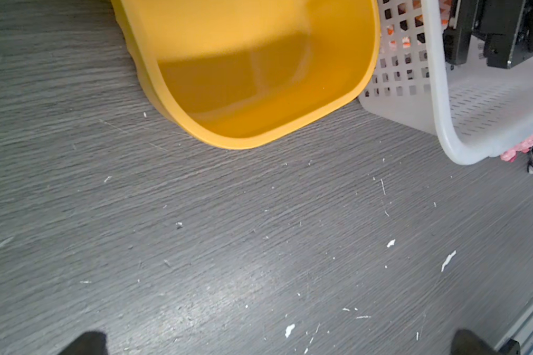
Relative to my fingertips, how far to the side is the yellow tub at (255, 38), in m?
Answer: 0.010 m left
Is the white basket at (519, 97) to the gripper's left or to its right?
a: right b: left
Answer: a
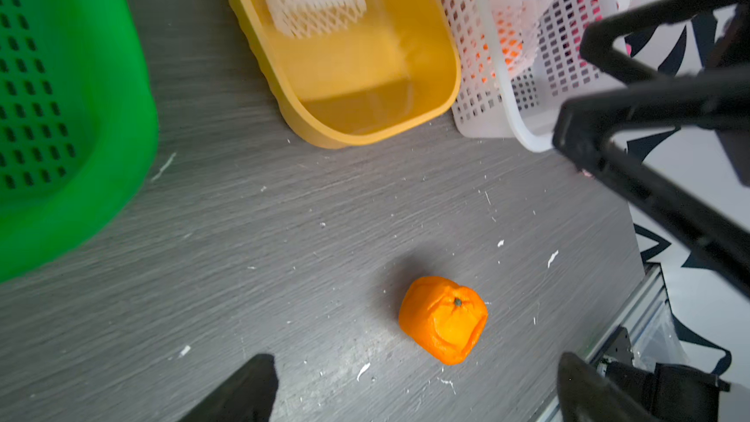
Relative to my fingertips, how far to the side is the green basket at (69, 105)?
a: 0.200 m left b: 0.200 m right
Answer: a
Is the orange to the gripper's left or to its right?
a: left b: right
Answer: b
